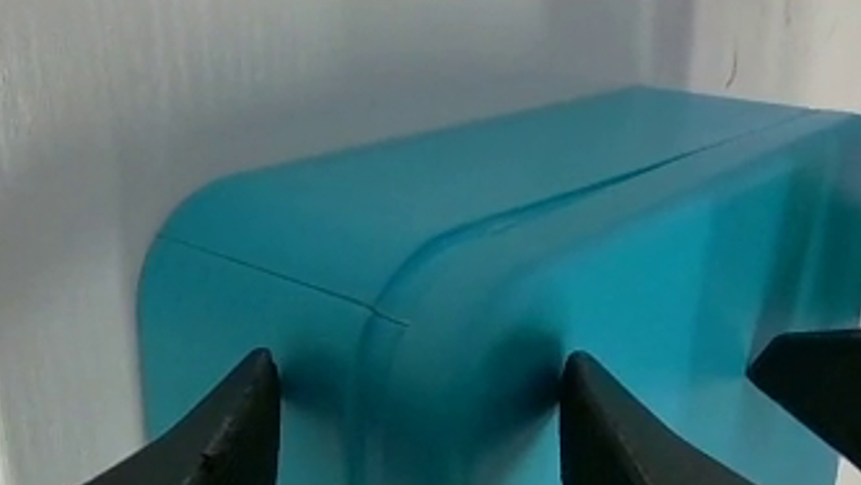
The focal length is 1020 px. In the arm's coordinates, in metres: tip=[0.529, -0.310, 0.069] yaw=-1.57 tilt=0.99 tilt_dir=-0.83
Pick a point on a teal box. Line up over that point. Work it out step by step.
Teal box: pixel (421, 278)
Spot straight below the gripper: (415, 384)
Error right in the picture: about -0.003 m
Error up in the picture: about 0.018 m
Picture right, in the arm's axes = (cos(yaw), sin(yaw)) = (cos(-1.57), sin(-1.57)) = (0.001, -1.000)
Picture up, in the arm's axes = (-sin(yaw), cos(yaw)) = (1.000, 0.001)
Move = error right * picture right + error up * picture up = -0.003 * (0.001, -1.000) + 0.018 * (1.000, 0.001) = (0.018, 0.003) m
Goal = tip + move = (0.529, -0.310) + (0.018, 0.003) = (0.547, -0.307) m
Length of the move = sqrt(0.018^2 + 0.003^2) = 0.018 m
Lined up before the move (within 0.02 m)? 0.018 < 0.02, so yes
